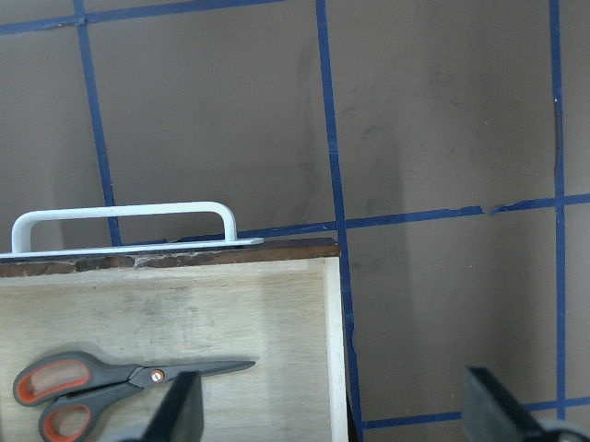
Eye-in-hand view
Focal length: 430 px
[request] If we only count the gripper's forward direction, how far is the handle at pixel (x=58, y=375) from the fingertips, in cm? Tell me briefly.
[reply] 19.8 cm in the pointing direction.
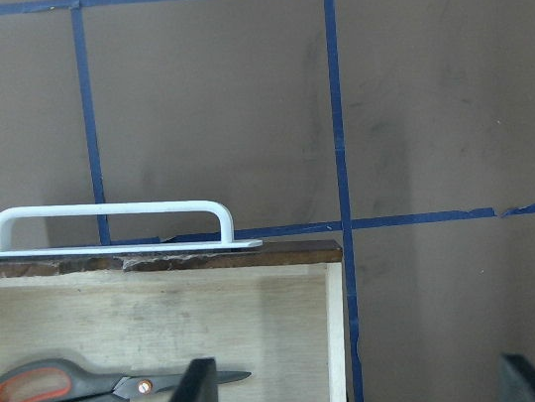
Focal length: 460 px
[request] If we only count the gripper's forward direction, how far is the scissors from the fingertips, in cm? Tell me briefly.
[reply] 19.3 cm in the pointing direction.
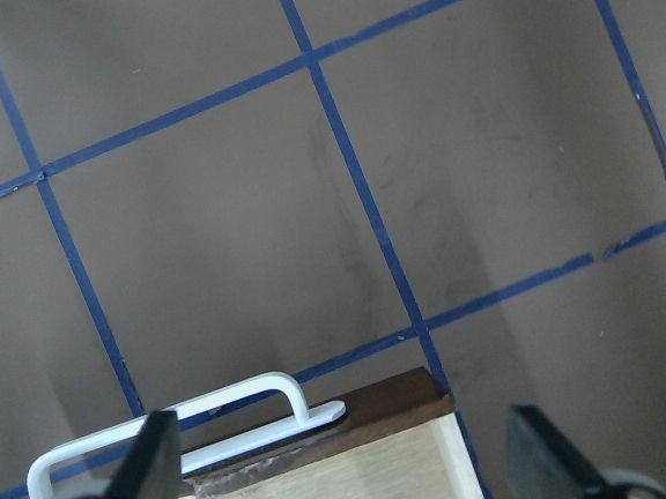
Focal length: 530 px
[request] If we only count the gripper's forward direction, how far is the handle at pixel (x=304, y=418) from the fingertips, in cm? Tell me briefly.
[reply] 13.7 cm in the pointing direction.
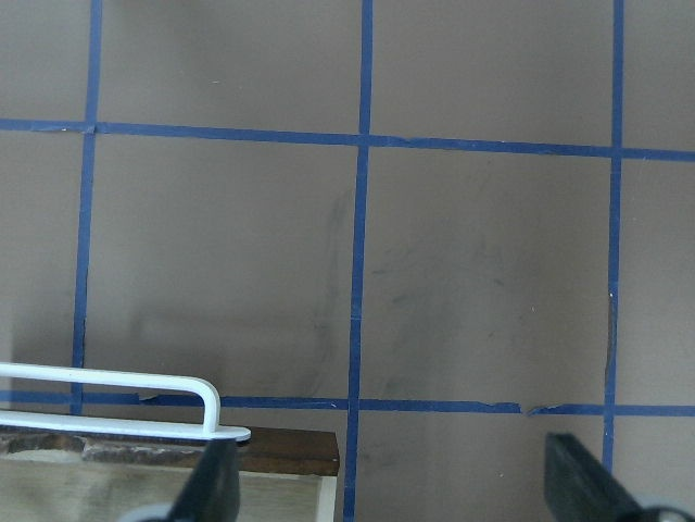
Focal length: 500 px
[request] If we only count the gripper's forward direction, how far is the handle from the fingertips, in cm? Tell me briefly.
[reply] 13.6 cm in the pointing direction.
